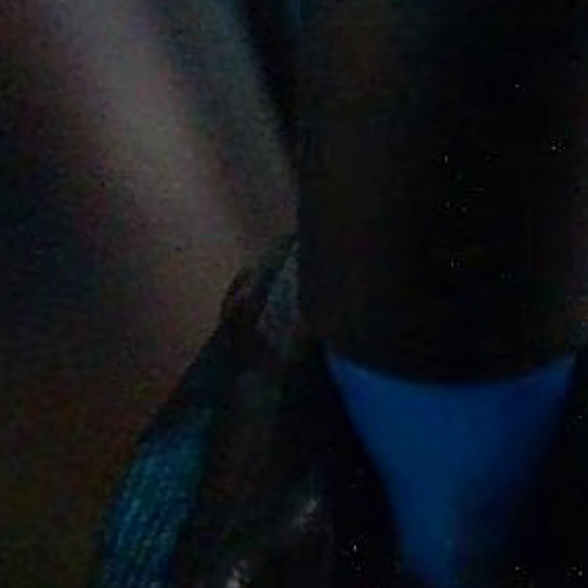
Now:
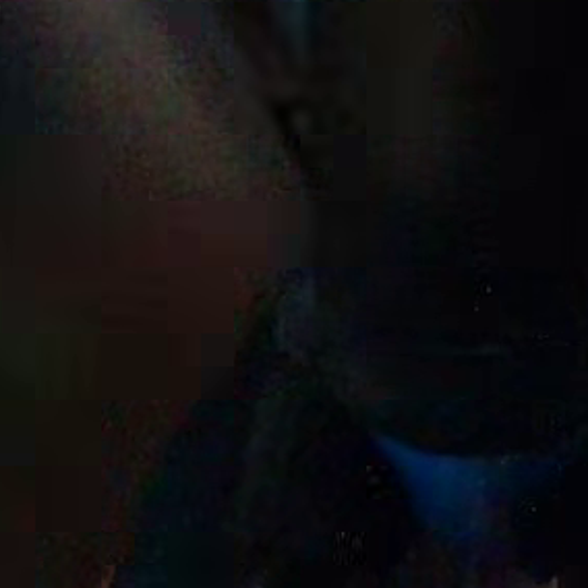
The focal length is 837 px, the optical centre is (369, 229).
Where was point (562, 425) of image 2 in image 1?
on the gripper
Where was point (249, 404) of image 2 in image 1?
on the gripper
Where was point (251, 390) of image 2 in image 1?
on the gripper
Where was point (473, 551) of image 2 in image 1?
on the gripper
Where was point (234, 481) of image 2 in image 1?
on the gripper
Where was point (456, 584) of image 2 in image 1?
on the gripper
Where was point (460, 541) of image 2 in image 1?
on the gripper
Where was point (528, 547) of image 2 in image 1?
on the gripper
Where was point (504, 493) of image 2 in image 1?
on the gripper
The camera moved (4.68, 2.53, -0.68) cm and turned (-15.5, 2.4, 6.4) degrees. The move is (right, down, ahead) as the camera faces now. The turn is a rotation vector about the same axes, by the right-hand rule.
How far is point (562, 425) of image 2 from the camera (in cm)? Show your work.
Match in image 1: it moves with the camera, so can't triangulate
Depth by eye ≈ 6.2 cm
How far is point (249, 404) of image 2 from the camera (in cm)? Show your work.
Match in image 1: it moves with the camera, so can't triangulate
Depth by eye ≈ 6.2 cm
